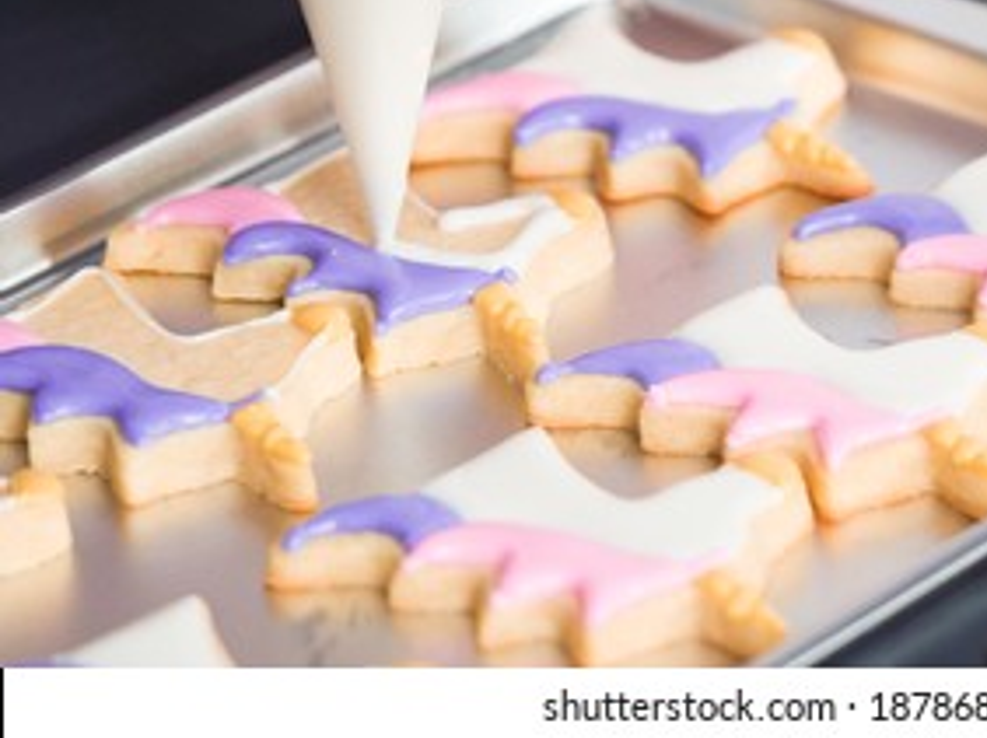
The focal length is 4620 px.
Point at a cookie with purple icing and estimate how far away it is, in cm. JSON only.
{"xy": [652, 120], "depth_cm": 98.8}
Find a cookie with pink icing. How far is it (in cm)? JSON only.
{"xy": [568, 550], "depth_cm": 84.7}
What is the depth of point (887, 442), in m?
0.875
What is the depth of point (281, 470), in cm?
88.1
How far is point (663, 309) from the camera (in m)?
0.945
